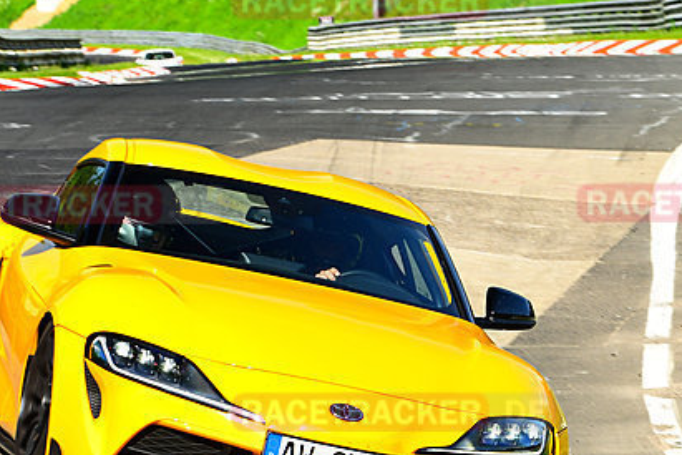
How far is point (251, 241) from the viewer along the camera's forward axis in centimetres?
686

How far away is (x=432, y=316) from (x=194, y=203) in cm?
139

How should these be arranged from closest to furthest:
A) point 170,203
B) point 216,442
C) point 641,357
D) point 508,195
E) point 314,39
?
point 216,442, point 170,203, point 641,357, point 508,195, point 314,39

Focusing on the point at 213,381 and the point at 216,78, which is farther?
the point at 216,78

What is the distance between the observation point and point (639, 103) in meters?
21.4

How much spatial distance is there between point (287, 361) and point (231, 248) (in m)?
1.34

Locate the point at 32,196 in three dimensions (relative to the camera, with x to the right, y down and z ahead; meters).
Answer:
(-1.41, -0.14, 7.22)

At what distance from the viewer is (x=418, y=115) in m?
21.3

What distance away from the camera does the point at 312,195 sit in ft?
23.3

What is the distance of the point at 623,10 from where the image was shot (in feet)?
143

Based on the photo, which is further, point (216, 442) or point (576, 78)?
point (576, 78)

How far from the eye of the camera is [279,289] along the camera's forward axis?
6.30 meters

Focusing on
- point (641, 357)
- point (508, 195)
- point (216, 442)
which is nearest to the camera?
point (216, 442)

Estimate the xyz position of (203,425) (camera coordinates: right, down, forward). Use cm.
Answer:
(-46, 67, 528)

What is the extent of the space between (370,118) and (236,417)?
15813 millimetres

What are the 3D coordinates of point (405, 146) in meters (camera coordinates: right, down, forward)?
(0.75, -0.94, 18.25)

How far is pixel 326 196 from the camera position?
7.14 meters

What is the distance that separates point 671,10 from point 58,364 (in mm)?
37230

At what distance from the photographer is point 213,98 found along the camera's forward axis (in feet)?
79.7

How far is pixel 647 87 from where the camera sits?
23423mm

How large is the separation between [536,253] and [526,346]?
8.89 ft

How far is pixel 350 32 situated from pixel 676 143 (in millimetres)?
38057

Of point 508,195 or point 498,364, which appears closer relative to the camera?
point 498,364
